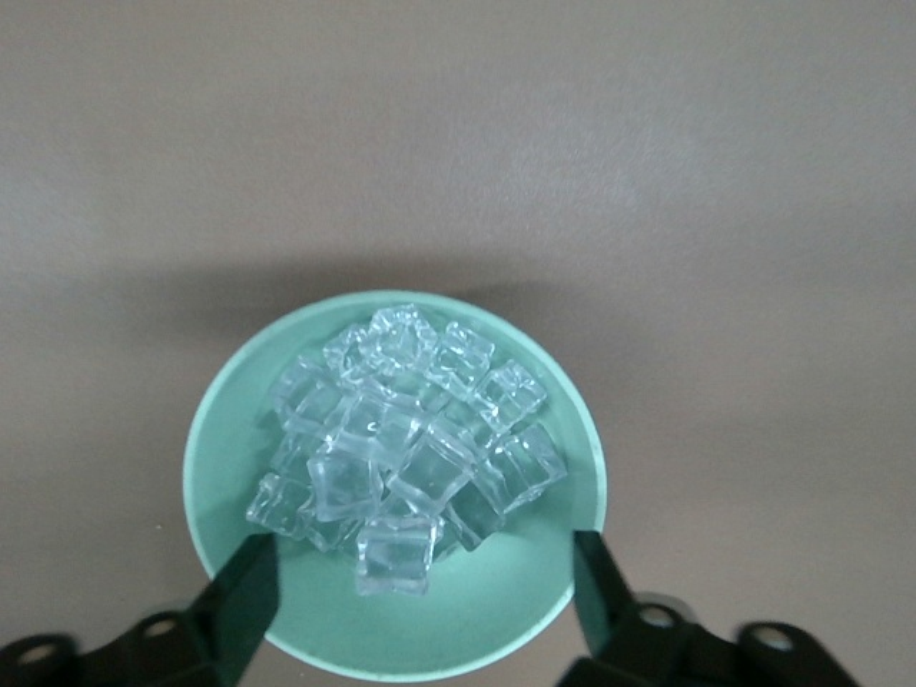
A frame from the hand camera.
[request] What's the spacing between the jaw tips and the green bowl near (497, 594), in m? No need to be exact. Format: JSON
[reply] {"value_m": 0.04}
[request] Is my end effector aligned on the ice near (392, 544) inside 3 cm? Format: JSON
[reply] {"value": true}
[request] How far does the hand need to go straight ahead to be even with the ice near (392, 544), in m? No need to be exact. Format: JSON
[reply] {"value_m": 0.03}
